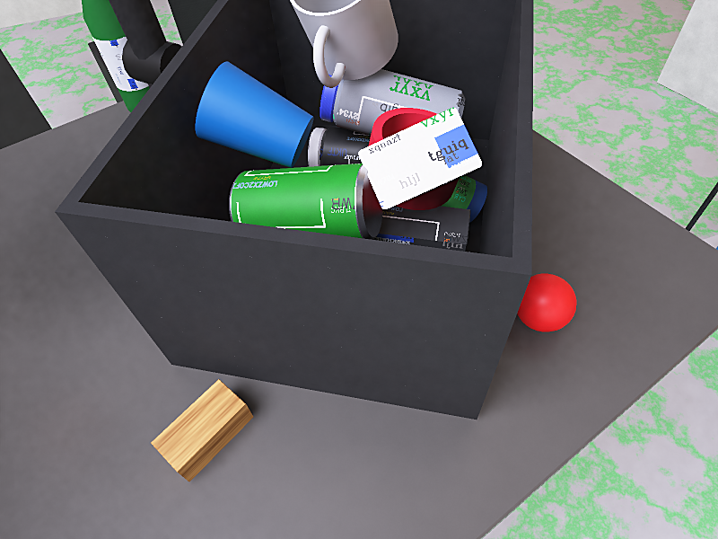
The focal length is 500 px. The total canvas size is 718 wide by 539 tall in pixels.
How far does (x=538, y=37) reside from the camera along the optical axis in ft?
8.279

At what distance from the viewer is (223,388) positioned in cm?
45.0

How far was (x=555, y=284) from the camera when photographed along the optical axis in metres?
0.471

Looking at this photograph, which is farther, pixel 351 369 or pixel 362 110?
pixel 362 110

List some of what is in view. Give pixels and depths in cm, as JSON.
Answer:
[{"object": "mug", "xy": [348, 37], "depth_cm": 46.7}, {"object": "block", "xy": [203, 430], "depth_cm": 42.7}, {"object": "card", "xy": [420, 158], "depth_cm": 40.4}, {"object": "can", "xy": [309, 199], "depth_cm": 40.7}]

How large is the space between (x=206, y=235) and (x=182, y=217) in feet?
0.069

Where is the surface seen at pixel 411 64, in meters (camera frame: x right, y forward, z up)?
(0.064, 0.616, 0.251)

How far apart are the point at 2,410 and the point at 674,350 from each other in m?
0.648

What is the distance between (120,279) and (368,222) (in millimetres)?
196

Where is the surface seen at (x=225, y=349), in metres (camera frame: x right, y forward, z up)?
(-0.118, 0.447, -0.071)

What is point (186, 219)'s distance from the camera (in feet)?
1.042

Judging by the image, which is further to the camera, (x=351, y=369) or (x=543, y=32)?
(x=543, y=32)

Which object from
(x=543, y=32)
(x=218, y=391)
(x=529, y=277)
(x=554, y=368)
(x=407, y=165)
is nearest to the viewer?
(x=529, y=277)

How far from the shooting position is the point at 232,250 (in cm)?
32.0

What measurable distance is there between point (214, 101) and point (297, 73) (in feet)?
0.959

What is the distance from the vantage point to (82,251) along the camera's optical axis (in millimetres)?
600

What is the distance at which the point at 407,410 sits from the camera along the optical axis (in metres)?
0.463

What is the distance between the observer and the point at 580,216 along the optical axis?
23.41 inches
